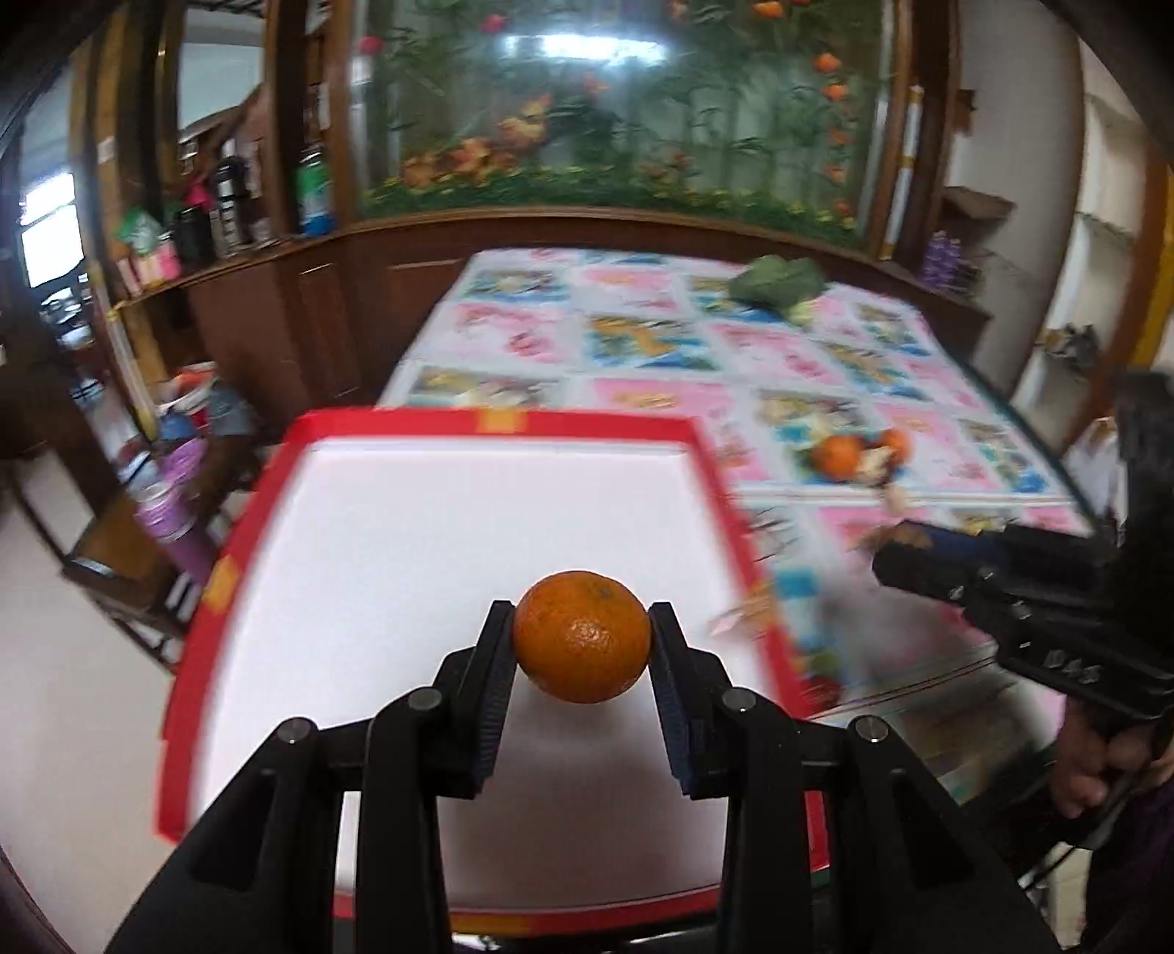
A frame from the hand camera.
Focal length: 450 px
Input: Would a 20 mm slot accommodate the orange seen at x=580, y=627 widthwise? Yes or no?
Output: No
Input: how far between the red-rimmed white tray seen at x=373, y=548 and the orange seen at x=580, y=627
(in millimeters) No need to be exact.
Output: Looks like 159 mm.
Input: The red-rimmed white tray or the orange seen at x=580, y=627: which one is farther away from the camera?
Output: My answer is the red-rimmed white tray.
